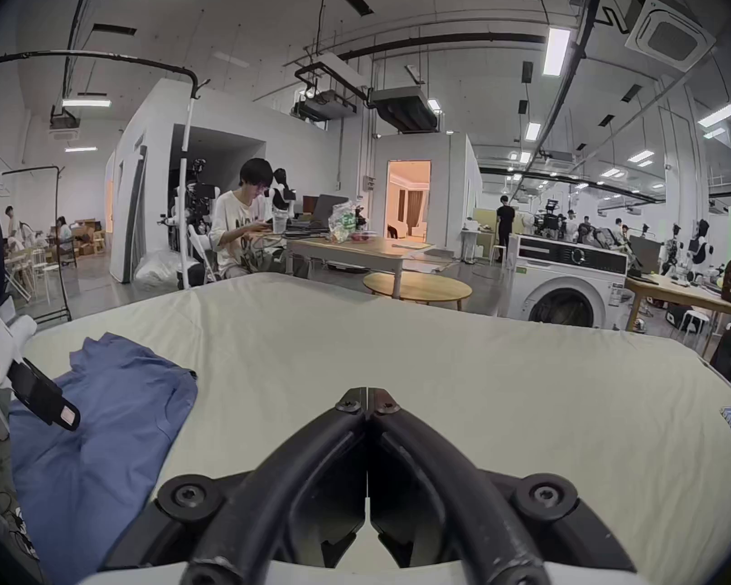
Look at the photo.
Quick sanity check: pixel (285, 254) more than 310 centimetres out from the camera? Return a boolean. false
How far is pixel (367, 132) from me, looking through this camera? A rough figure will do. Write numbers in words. five hundred fifty-seven centimetres
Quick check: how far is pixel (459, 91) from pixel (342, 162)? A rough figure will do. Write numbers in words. four hundred twenty-five centimetres
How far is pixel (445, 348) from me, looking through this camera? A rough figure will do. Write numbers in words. sixty centimetres
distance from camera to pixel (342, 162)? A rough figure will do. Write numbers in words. five hundred seventy-two centimetres
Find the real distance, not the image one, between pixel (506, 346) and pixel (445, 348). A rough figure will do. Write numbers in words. eighteen centimetres
